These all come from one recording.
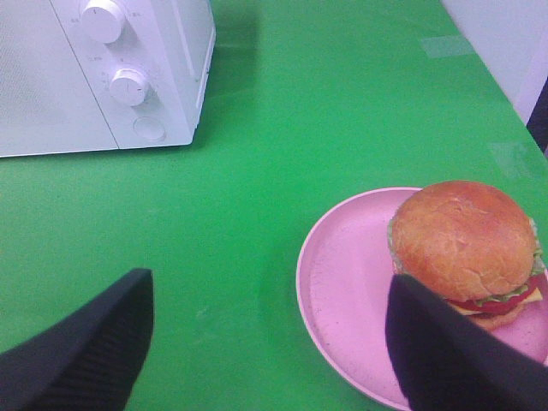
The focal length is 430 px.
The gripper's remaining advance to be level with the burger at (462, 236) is 0.16 metres.
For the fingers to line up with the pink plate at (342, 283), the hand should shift 0.07 metres right.
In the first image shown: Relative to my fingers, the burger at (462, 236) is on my right.
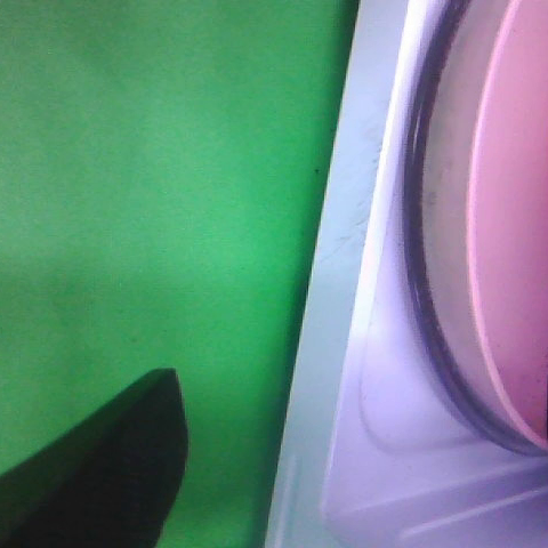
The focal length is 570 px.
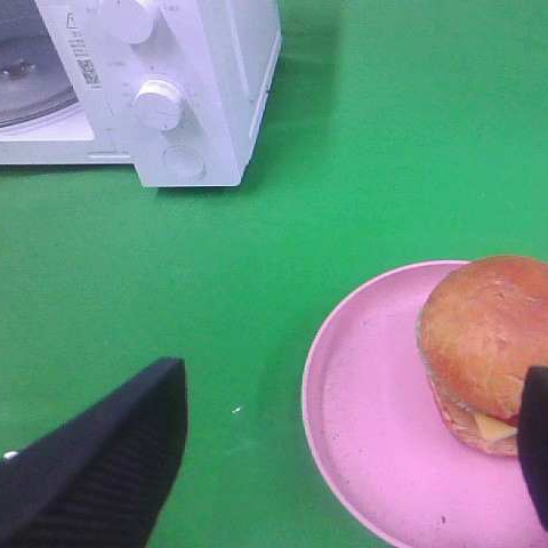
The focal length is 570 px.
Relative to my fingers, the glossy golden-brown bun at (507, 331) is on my right.
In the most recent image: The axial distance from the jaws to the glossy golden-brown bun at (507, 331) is 0.17 metres.
